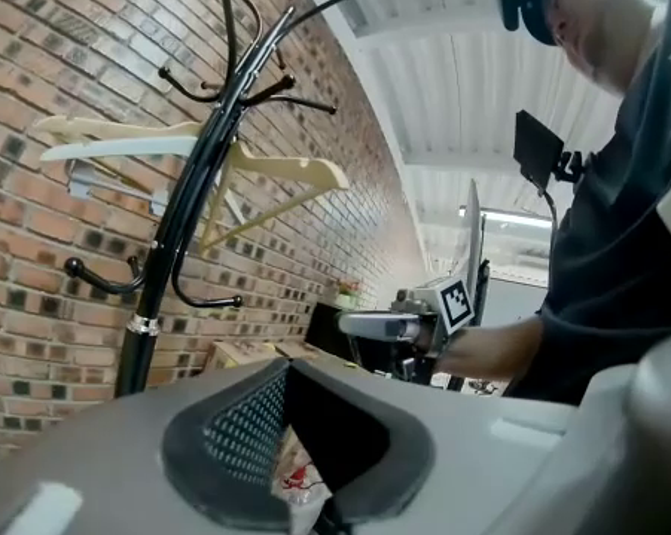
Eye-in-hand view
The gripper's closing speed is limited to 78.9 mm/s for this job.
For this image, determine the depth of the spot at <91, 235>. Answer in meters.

0.309 m

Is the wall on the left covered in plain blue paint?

No, it's brick.

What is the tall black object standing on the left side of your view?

It is a coat rack.

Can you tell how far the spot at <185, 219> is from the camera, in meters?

0.270 m

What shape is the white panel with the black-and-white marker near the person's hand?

Square

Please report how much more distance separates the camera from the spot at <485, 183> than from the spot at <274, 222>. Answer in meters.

1.763 m

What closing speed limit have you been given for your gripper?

My gripper's closing speed is limited to 78.9 mm/s.

